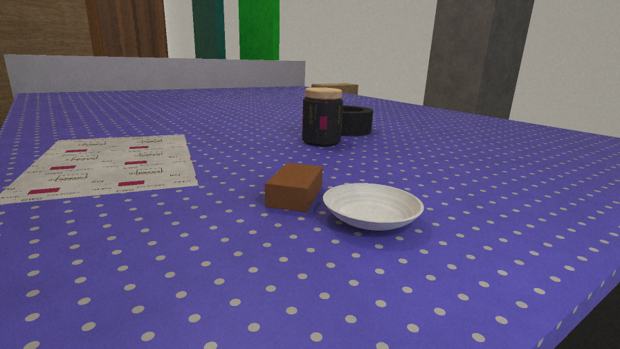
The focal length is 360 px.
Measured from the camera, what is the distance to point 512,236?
345 mm

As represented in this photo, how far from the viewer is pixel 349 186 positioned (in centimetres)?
40.4

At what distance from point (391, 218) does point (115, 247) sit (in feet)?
0.841

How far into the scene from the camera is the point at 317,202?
0.406 metres

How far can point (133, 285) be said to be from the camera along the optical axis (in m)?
0.253

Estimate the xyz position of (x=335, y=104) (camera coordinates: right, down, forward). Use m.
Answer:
(0.044, -0.124, 0.626)

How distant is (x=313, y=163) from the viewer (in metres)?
0.552

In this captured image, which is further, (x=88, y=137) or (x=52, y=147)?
(x=88, y=137)

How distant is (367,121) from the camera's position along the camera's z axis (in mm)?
751

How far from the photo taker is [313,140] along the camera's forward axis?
0.645 metres

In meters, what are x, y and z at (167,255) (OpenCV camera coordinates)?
(-0.117, 0.066, 0.292)

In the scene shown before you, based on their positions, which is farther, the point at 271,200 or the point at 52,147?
the point at 52,147

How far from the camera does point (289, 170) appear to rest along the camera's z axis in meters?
0.424

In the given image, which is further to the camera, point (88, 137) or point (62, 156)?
point (88, 137)

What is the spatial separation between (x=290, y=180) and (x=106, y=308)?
0.211 metres

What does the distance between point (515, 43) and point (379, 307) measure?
188.2cm

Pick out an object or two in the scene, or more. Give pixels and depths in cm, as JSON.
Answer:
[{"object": "block", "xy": [293, 187], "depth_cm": 37.4}, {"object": "jar", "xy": [322, 116], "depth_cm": 62.7}, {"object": "bowl", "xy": [373, 206], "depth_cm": 39.2}]

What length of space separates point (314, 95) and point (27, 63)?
1119 millimetres
